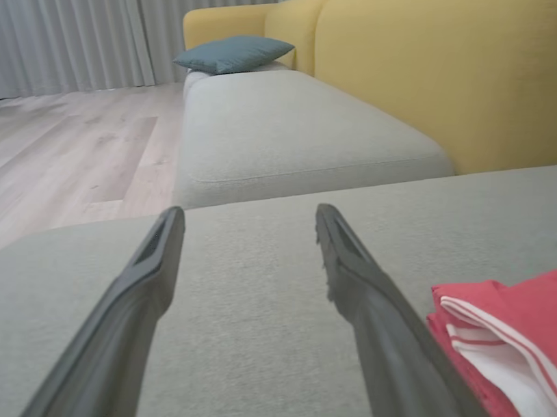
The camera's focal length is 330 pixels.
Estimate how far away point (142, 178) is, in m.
1.44
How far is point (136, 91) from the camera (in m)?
3.22
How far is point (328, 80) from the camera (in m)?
1.40
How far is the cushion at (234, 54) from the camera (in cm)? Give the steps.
Real size: about 58.3 cm
Opposite edges: (181, 65), (289, 43)
Apparent size = sqrt((289 - 181)^2 + (65 - 43)^2) = 110 px
Depth = focal length * real size / apparent size = 330 * 58.3 / 110 = 174.9 cm
